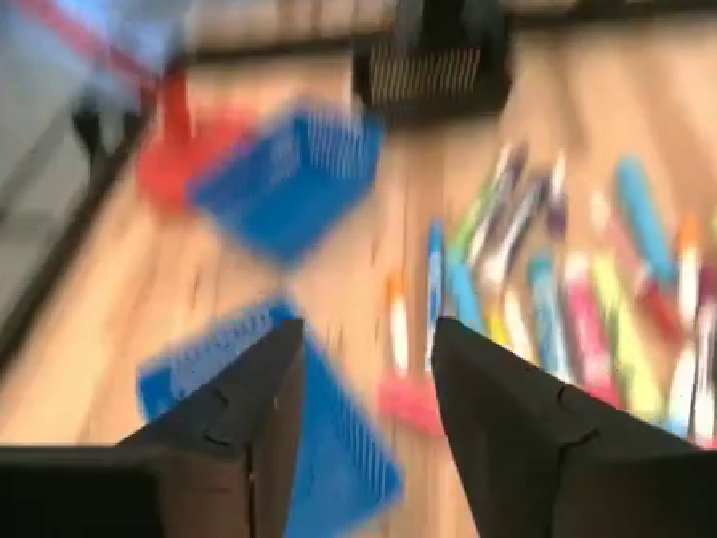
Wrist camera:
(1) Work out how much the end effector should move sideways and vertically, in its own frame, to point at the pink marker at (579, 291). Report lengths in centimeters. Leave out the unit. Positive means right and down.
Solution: (+16.5, +9.0)
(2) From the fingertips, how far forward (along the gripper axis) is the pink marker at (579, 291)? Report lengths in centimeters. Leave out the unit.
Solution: 22.9
